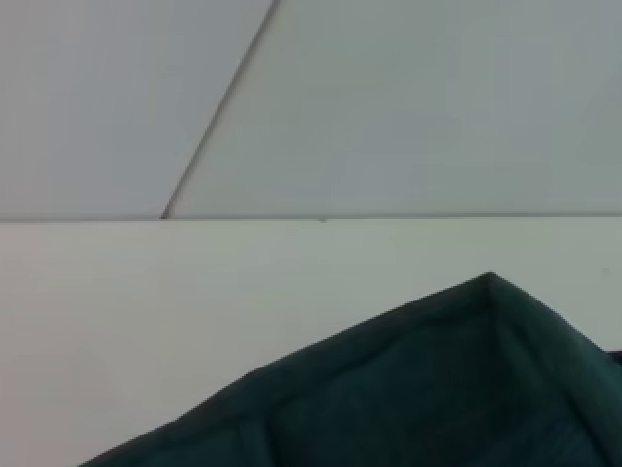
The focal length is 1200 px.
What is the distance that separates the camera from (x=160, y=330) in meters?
0.490

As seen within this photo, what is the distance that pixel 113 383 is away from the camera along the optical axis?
0.460 m

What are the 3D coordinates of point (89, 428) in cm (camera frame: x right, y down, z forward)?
(-7.9, 7.0, 44.1)

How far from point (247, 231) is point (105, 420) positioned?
0.455ft

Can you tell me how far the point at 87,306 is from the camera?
19.00 inches

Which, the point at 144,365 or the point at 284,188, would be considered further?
the point at 284,188

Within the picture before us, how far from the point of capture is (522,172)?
636 mm

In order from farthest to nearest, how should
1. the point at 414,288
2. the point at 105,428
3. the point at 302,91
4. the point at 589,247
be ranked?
the point at 589,247
the point at 414,288
the point at 302,91
the point at 105,428

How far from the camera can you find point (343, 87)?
0.517 m

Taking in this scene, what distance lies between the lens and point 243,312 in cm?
52.0

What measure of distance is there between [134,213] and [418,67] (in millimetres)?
139

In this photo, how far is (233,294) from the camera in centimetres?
52.4

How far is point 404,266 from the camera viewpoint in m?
0.593

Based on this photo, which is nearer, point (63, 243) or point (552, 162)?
point (63, 243)

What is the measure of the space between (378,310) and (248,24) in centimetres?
16.0

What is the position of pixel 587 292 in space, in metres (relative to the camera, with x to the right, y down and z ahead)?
(0.152, 0.033, 0.652)

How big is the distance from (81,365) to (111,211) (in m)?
0.084

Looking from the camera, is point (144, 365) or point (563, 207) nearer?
point (144, 365)

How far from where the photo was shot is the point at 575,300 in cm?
64.2

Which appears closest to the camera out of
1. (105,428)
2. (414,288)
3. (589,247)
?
(105,428)

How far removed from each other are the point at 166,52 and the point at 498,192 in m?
0.244

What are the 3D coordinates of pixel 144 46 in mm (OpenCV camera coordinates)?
(-61, -69, 451)

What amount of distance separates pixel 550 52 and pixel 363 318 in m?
0.153
